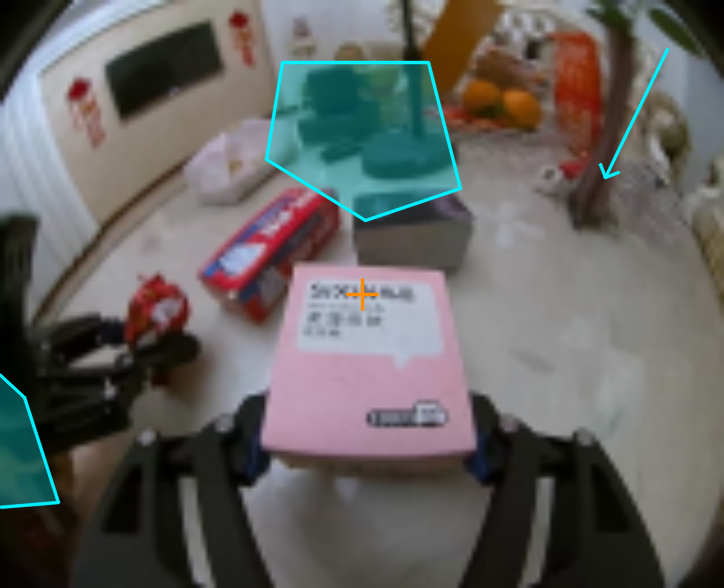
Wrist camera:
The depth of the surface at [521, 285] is 0.160 metres.
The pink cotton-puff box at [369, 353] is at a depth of 0.091 metres.
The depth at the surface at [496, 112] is 0.325 metres.
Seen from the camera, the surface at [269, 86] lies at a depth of 2.414 metres.
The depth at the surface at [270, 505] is 0.096 metres.
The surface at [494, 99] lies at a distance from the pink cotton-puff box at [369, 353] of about 0.437 metres.
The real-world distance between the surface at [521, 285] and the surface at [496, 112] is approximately 0.338 metres.
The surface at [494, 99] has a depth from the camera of 0.313 metres.
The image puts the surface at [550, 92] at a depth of 0.334 metres.
